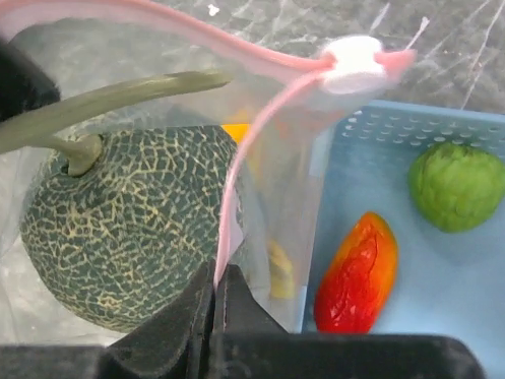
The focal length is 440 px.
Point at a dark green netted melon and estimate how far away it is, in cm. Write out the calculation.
Position in the image: (121, 222)
Edges: (101, 325), (139, 130)
Span in pixels = sqrt((139 - 101)**2 + (325 - 130)**2) = 199 px
Physical span ~ 8.8 cm
Depth = focal length * physical span / span in pixels = 440 * 8.8 / 199 = 19.5 cm
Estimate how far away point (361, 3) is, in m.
0.430
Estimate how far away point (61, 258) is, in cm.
18.4
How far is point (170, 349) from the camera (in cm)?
7.7
